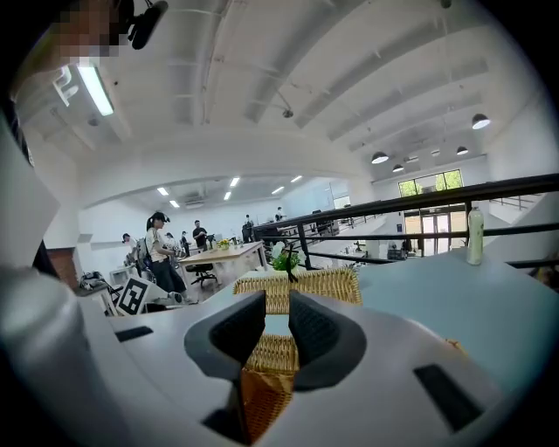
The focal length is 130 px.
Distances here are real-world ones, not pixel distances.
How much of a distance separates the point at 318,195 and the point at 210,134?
4.29 metres

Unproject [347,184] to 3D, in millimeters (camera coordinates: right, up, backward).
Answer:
(2750, 1664, -4818)

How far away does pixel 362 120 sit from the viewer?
9.514ft

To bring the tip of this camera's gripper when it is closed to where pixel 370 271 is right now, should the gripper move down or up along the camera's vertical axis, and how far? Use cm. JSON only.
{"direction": "down", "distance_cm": 13.0}

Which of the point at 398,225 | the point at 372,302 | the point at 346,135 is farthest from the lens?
the point at 398,225

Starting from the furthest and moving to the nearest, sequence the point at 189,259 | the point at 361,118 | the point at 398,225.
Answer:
the point at 398,225, the point at 361,118, the point at 189,259

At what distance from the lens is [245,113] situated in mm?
2448

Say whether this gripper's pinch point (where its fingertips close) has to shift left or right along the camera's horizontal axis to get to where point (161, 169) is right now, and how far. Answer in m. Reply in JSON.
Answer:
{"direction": "left", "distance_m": 2.224}

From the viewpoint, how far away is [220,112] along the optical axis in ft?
6.92

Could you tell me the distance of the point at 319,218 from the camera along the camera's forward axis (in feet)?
3.90

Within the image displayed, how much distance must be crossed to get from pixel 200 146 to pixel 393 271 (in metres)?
3.27

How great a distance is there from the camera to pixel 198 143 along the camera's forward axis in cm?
219.9

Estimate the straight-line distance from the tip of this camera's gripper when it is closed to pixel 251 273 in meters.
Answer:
0.71

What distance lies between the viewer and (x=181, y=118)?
1.84m

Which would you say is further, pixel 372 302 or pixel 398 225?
pixel 398 225

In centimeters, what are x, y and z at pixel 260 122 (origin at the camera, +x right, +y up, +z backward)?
(-44.0, 255.7, -275.5)

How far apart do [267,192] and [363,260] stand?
5.33 m

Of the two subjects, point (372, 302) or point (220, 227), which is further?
point (220, 227)

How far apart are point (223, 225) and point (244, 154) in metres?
3.72

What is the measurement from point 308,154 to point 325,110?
4.329ft

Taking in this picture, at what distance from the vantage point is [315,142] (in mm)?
3785

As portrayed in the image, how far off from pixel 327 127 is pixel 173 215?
6.75 meters

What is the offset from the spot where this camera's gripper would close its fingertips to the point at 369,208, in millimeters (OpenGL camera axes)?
(611, 172, -662)

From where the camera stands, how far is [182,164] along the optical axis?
6.833ft

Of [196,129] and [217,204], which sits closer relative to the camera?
[196,129]

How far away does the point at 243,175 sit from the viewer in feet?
8.80

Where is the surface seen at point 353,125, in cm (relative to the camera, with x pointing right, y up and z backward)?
(231.3, 312.7, -317.6)
